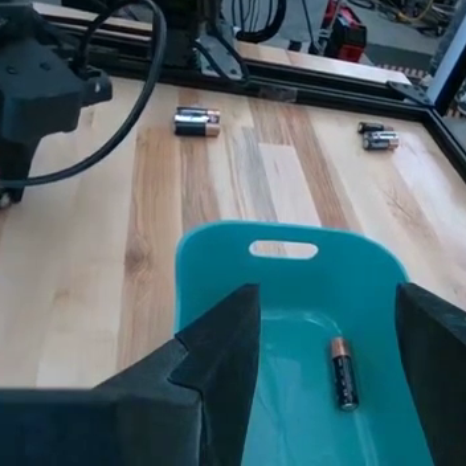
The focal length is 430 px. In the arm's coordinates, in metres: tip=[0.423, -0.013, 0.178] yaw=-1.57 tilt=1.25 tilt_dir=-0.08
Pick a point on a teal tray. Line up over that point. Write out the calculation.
Teal tray: pixel (327, 293)
Where the gripper would land: below the image
Gap right in the image ≈ 0.057 m
Gap up in the image ≈ 0.142 m
Image right, in the arm's axes = (cos(yaw), sin(yaw)) = (cos(-1.57), sin(-1.57)) = (0.001, -1.000)
Image up, in the arm's axes = (-sin(yaw), cos(yaw)) = (1.000, 0.001)
Move = gap right * image right + gap up * image up = 0.057 * (0.001, -1.000) + 0.142 * (1.000, 0.001) = (0.142, -0.057) m
Goal = tip + move = (0.423, -0.013) + (0.142, -0.057) = (0.565, -0.070) m
Distance to move = sqrt(0.142^2 + (-0.057)^2) = 0.153 m
Lined up already (within 0.02 m)? 0.153 >= 0.02, so no
